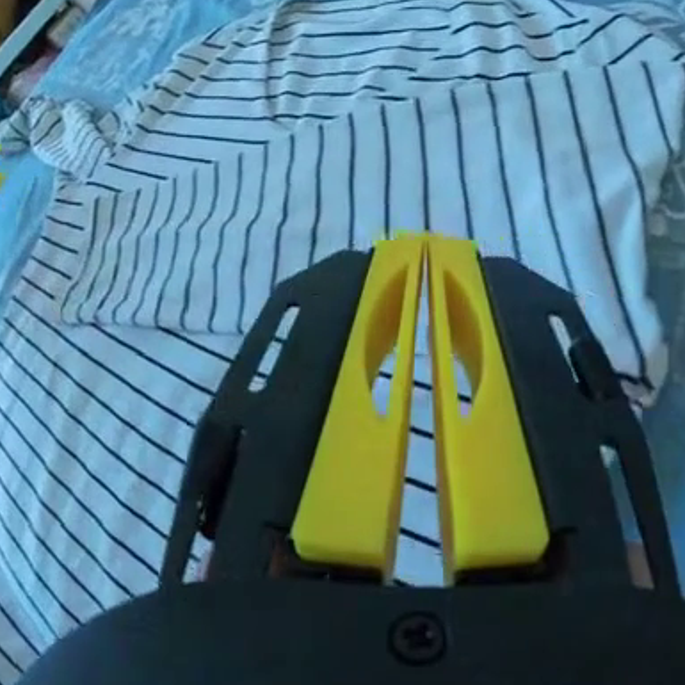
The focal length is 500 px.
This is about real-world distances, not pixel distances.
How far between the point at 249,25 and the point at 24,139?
1.652ft

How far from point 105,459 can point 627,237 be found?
0.441 meters

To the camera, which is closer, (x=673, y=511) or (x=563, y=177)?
(x=673, y=511)

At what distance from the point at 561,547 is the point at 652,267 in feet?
0.884

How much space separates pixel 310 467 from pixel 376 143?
368mm

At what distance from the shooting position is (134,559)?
36.9cm

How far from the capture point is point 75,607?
0.379 metres

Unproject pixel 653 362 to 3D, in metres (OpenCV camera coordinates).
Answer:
(0.168, 0.016, 0.238)

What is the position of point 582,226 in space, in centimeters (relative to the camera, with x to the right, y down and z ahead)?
(15.0, -7.0, 28.1)

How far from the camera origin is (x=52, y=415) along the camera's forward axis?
1.536 feet

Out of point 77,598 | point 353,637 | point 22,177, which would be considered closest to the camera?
point 353,637

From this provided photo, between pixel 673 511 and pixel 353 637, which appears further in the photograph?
pixel 673 511

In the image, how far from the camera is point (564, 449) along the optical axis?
7.0cm

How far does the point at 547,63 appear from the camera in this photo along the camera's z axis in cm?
34.4

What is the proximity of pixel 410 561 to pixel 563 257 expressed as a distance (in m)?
0.206

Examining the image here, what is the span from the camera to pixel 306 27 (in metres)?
0.509

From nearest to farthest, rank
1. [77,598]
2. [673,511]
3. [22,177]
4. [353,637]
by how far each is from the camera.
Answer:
[353,637] → [673,511] → [77,598] → [22,177]

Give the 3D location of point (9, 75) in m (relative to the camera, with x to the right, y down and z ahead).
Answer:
(-1.790, -1.267, 2.049)

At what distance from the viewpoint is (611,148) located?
287 millimetres

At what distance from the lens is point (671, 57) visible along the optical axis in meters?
0.285

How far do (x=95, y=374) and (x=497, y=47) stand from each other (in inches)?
18.80

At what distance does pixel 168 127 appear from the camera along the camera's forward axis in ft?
1.821
